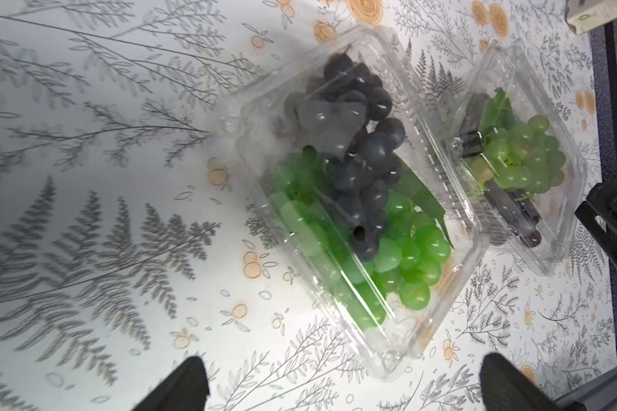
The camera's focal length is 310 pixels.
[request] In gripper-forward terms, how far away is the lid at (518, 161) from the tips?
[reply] 17.9 centimeters
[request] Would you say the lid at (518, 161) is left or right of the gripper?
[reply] right
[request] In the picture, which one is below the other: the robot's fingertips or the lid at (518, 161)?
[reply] the robot's fingertips
